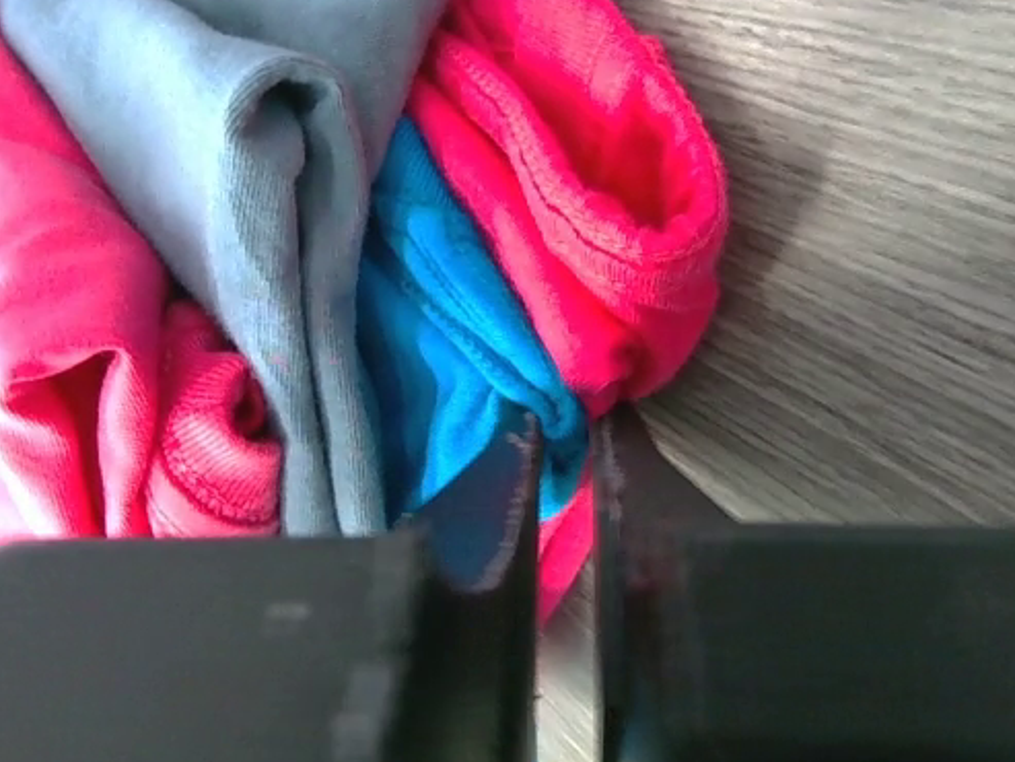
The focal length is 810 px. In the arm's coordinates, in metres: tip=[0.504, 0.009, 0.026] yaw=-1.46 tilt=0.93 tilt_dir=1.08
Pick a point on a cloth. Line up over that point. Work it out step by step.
Cloth: at (178, 31)
Where the gripper would land: (576, 402)
Offset right in the picture ≈ -0.051 m
Offset up in the picture ≈ 0.064 m
Picture right, in the arm's axes = (cos(yaw), sin(yaw)) = (cos(-1.46), sin(-1.46)) = (0.111, -0.994)
Picture up, in the arm's axes = (-sin(yaw), cos(yaw)) = (0.994, 0.111)
Move = offset right * picture right + offset up * picture up = -0.051 * (0.111, -0.994) + 0.064 * (0.994, 0.111) = (0.058, 0.058) m
Goal = tip + move = (0.504, 0.009) + (0.058, 0.058) = (0.562, 0.067) m
Distance to move = sqrt(0.058^2 + 0.058^2) = 0.082 m
Lined up already (within 0.02 m)? 0.082 >= 0.02, so no
